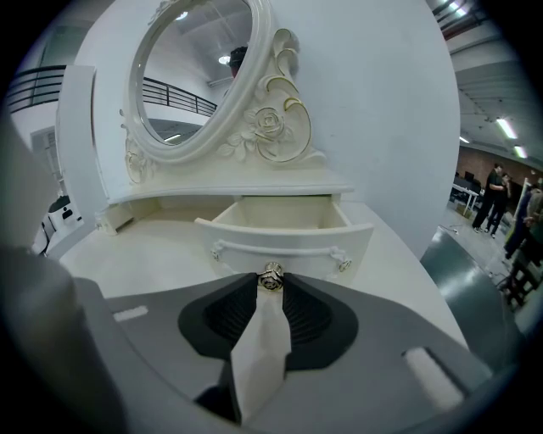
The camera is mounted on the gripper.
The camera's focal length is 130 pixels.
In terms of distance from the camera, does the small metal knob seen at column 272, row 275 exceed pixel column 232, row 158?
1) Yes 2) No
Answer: 2) No
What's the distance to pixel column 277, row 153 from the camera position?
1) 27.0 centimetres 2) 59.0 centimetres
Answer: 1) 27.0 centimetres
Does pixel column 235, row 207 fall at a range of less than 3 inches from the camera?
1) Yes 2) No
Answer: 2) No
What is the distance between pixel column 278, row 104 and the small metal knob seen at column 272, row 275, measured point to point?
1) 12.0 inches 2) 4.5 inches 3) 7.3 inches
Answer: 1) 12.0 inches
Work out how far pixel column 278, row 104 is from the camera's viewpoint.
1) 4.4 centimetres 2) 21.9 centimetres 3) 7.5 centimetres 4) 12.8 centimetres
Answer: 2) 21.9 centimetres
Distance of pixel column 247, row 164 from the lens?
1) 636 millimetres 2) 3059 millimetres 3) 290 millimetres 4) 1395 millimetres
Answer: 3) 290 millimetres
